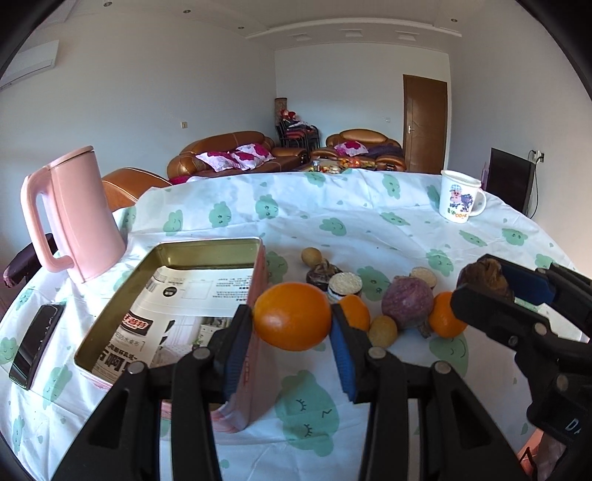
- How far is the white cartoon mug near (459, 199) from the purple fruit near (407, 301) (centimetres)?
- The white cartoon mug near (459, 199) and the purple fruit near (407, 301) are 35.0 cm apart.
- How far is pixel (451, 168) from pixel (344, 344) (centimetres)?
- Pixel (451, 168) and pixel (344, 344) are 463.2 cm apart.
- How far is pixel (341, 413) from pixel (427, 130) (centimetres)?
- Pixel (341, 413) and pixel (427, 130) are 472.7 cm apart.
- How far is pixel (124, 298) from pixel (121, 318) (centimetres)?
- Pixel (124, 298) and pixel (121, 318) are 2.3 cm apart.
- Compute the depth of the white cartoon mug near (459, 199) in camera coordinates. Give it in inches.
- Along the camera's viewing axis, the white cartoon mug near (459, 199) is 14.2 in out.
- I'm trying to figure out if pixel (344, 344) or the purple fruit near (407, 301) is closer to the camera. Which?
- Between pixel (344, 344) and the purple fruit near (407, 301), the one closer to the camera is pixel (344, 344).
